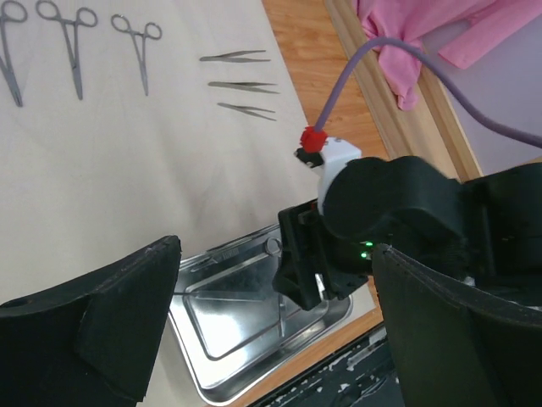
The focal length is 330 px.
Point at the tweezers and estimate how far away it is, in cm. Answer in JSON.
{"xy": [230, 57], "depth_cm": 54.5}
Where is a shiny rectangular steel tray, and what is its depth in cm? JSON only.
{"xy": [238, 330], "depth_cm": 41.5}
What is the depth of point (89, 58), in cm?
42.3
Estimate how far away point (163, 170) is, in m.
0.428
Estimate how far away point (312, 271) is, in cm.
31.8
